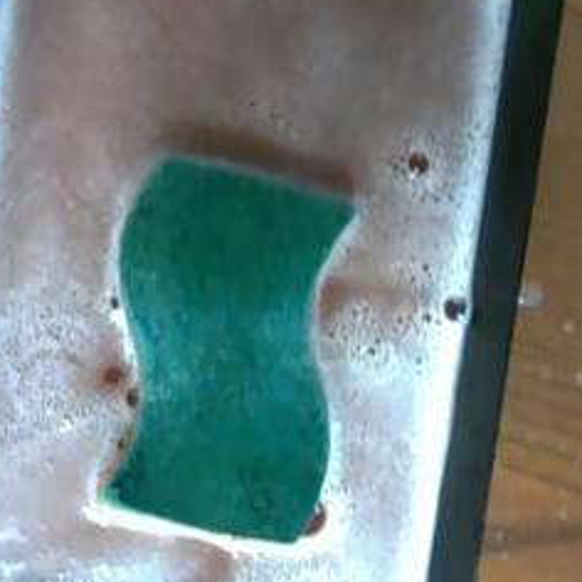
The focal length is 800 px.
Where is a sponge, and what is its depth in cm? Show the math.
Location: (228, 351)
Endpoints: (206, 529), (243, 171)
Span in pixels = √((243 − 206)² + (529 − 171)²) = 360 px
True span ≈ 11.5 cm
Depth = focal length × true span / span in pixels = 800 × 11.5 / 360 = 25.6 cm
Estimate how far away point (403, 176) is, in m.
0.278
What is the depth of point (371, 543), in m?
0.281
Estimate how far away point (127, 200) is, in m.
0.266
